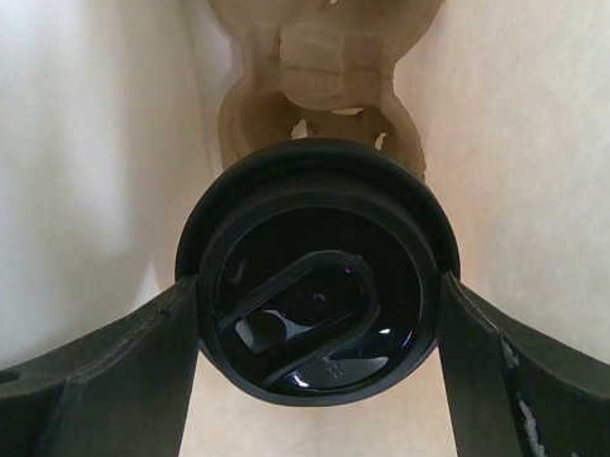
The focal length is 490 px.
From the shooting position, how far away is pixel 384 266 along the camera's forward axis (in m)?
0.142

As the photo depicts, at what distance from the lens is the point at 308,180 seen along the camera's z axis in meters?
0.138

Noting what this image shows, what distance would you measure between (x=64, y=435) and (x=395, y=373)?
0.341 feet

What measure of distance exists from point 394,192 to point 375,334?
4.3 cm

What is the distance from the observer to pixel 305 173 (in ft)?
0.462

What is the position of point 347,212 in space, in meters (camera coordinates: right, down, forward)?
(0.012, -0.004, 0.139)

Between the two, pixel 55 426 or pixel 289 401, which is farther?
pixel 289 401

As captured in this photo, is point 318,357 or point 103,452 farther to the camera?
point 318,357

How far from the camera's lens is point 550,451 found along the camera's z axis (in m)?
0.073

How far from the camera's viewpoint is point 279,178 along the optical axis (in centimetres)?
14.1

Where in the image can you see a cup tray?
(324, 35)

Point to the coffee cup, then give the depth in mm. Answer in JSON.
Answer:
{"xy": [314, 329], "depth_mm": 149}

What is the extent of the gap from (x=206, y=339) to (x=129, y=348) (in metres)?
0.053

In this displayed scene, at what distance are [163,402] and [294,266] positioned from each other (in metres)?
0.049

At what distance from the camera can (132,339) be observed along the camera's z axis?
0.096m

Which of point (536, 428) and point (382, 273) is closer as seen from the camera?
point (536, 428)

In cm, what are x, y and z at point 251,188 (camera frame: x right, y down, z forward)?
(-1.5, -1.1, 14.3)

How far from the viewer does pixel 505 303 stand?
0.753ft

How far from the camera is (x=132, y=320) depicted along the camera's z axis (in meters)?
0.108
